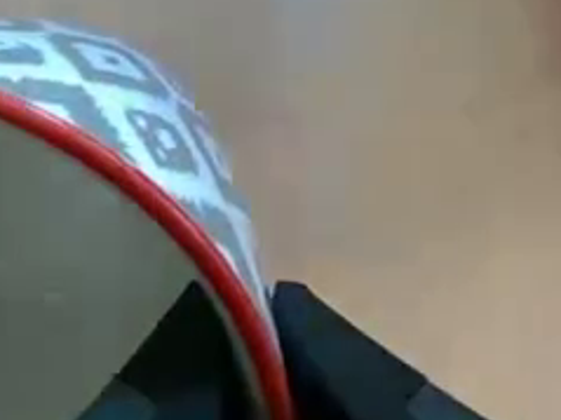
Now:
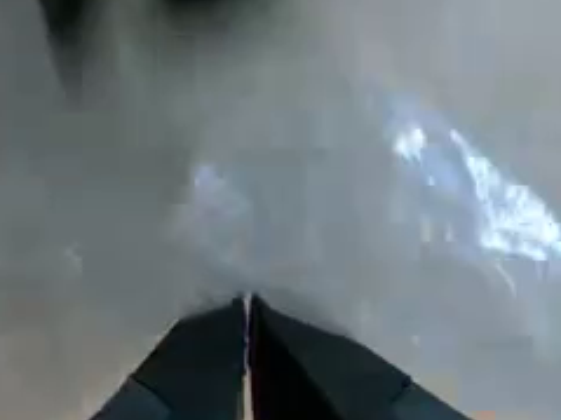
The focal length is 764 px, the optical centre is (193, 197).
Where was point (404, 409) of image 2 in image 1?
on the gripper
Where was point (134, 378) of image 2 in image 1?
on the gripper
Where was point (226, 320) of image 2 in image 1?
on the gripper
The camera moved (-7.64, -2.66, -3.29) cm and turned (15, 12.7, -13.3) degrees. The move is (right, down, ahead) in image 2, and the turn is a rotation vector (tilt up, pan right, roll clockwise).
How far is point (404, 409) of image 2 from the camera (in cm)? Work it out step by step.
Same point in image 1: it moves with the camera, so can't triangulate
Estimated depth ≈ 6.9 cm
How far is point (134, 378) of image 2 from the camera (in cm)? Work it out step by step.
Same point in image 1: it moves with the camera, so can't triangulate
Estimated depth ≈ 7.5 cm
